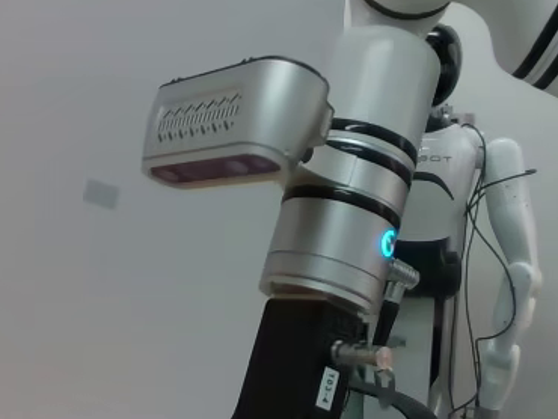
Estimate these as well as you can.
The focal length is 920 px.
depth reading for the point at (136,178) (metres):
0.803
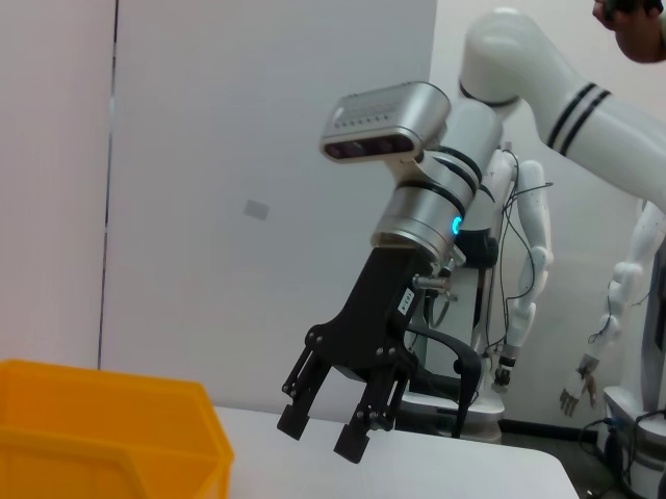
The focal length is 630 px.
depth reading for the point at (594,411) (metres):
2.773
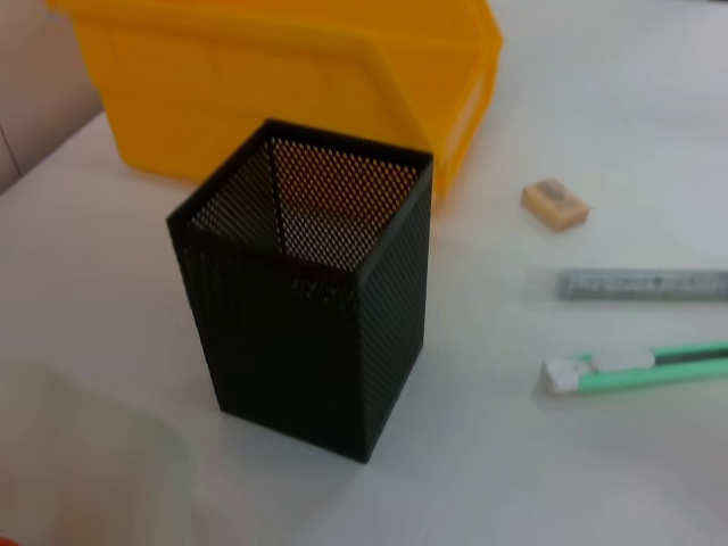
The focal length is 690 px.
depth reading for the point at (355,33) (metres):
0.312
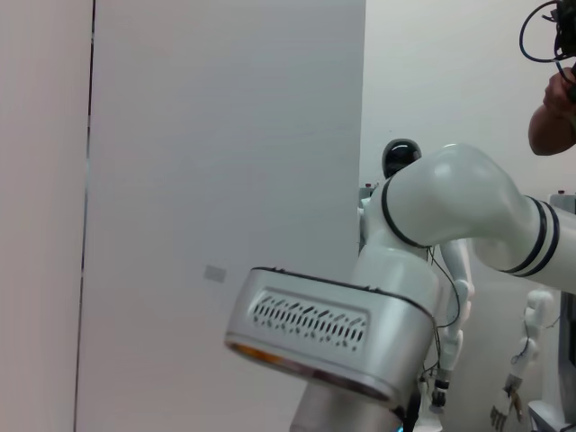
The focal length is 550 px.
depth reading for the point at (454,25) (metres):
2.641
